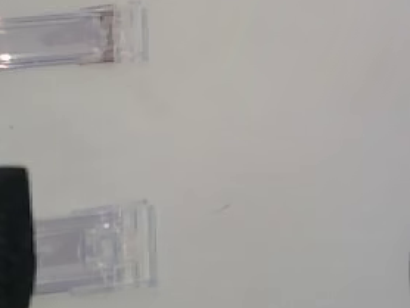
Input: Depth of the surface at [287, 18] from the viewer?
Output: It's about 15.9 inches away.
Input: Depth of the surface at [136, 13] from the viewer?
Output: It's about 16.1 inches away.
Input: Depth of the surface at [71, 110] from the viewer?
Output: It's about 14.8 inches away.
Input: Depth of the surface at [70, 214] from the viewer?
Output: It's about 13.7 inches away.
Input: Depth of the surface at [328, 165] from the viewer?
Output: It's about 14.0 inches away.
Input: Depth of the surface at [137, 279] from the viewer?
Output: It's about 13.0 inches away.
